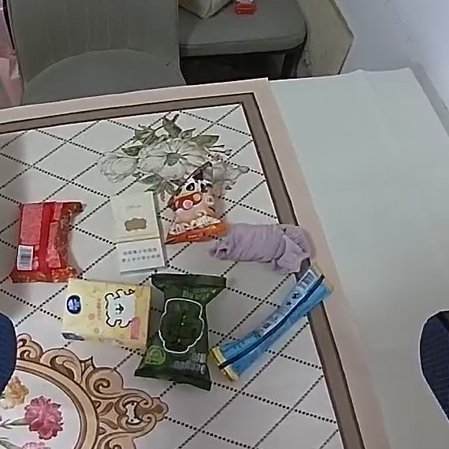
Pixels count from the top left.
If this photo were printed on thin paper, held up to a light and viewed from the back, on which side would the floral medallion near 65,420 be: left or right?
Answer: right
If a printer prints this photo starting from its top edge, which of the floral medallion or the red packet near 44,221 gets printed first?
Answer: the red packet
